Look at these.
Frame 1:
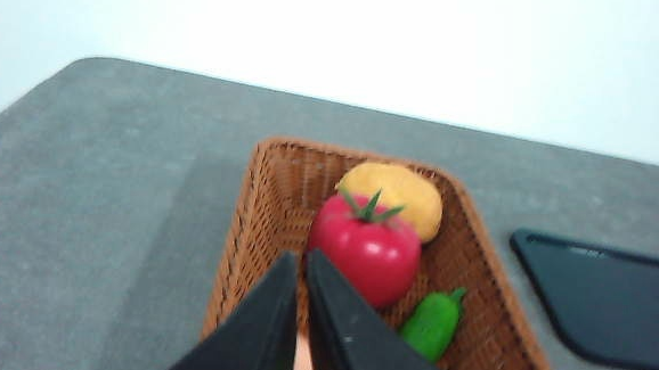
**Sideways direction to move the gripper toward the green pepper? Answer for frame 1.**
right

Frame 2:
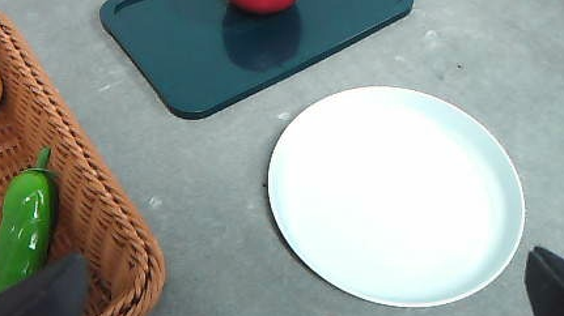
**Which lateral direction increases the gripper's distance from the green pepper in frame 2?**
right

